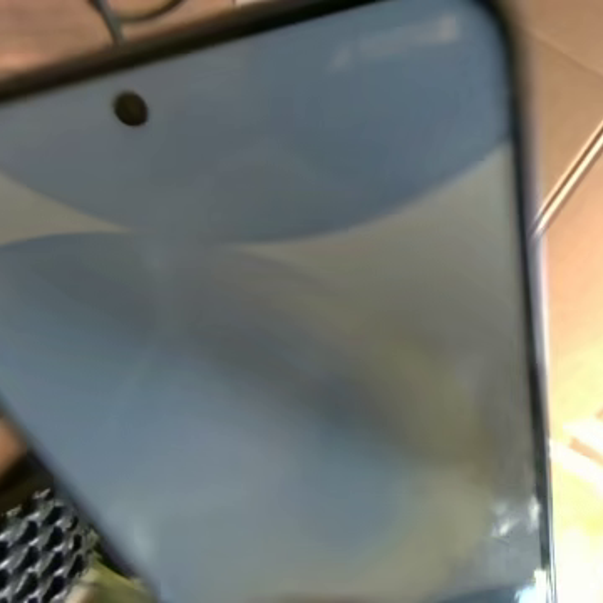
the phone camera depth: 6.6 cm
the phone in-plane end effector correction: 0.8 cm left, 5.6 cm up
